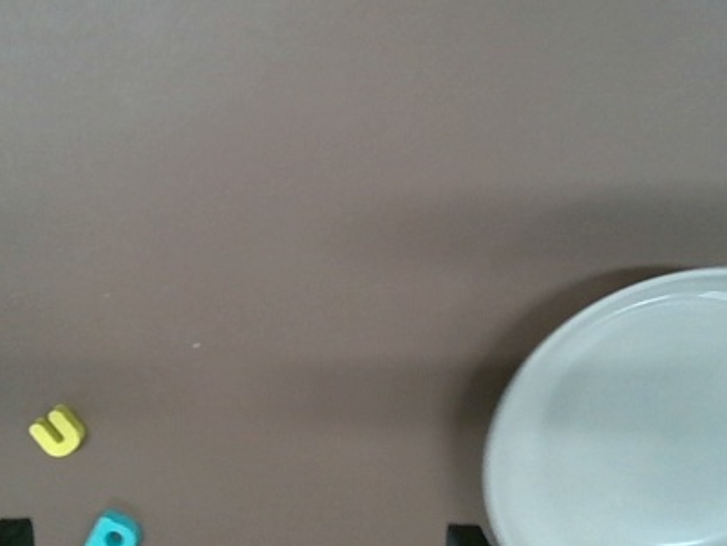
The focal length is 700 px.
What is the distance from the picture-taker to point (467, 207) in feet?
1.11

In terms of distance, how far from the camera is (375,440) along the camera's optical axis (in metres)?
0.37

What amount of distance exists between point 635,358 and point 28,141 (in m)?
0.31

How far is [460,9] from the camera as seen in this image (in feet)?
1.04

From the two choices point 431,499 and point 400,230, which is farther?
point 431,499

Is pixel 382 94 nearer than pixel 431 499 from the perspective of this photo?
Yes

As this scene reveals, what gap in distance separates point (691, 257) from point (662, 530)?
0.473ft

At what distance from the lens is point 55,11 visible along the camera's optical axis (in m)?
0.31

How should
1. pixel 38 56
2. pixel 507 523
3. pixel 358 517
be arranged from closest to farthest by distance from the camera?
pixel 38 56
pixel 507 523
pixel 358 517

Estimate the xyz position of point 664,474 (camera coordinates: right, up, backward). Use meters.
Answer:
(0.151, -0.102, -0.367)

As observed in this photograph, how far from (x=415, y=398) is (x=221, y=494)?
0.12m

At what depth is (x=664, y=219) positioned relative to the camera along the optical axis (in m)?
0.34

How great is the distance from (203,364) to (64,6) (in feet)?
0.61

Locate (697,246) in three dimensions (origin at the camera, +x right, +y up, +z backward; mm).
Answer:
(155, 12, -343)

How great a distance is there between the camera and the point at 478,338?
1.158 feet

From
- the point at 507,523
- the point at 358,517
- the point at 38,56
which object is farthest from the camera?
the point at 358,517

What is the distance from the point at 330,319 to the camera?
351 mm

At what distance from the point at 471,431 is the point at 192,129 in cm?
20.6

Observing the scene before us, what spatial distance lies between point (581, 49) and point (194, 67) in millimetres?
174

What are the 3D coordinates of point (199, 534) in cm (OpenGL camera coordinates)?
(-9.2, -14.7, -38.2)

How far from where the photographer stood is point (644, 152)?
0.33 metres

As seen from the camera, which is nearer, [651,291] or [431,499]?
[651,291]

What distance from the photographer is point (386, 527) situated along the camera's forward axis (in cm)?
38.0
